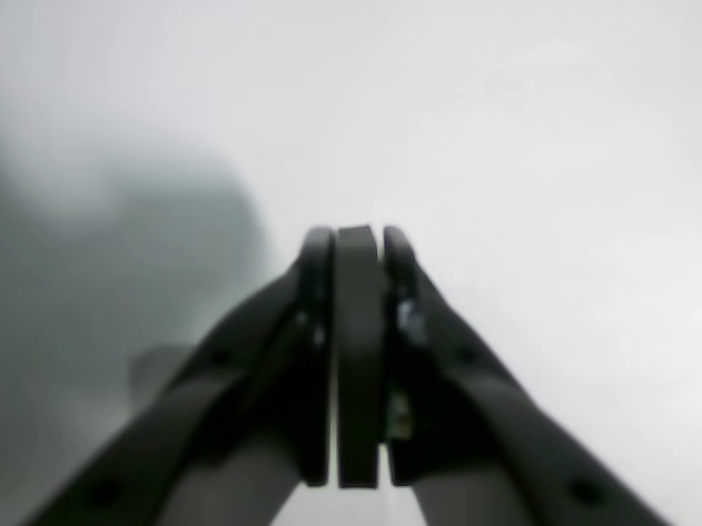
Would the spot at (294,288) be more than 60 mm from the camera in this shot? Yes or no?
Yes
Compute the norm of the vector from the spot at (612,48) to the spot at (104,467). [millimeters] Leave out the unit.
144
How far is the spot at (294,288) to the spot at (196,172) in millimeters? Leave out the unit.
83
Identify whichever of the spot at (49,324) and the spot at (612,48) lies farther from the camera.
spot at (49,324)
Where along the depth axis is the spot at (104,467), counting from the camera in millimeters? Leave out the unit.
66
